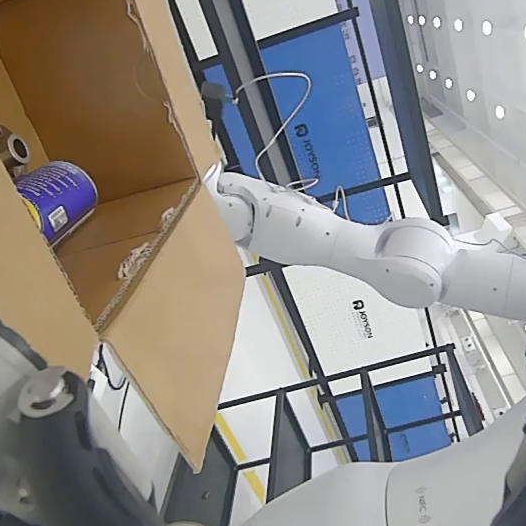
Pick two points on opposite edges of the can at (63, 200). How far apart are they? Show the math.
True span: about 6.2 cm
Opposite edges: (42, 166), (78, 225)
Span in pixels = sqrt((78 - 42)^2 + (225 - 166)^2) = 69 px
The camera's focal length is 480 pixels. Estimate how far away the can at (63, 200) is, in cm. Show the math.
Distance = focal length * true span / span in pixels = 480 * 6.2 / 69 = 43.1 cm
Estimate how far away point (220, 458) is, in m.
1.889
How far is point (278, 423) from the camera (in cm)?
171.6
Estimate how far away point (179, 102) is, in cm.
52.7
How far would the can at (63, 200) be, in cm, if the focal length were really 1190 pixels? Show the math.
Distance = focal length * true span / span in pixels = 1190 * 6.2 / 69 = 106.9 cm
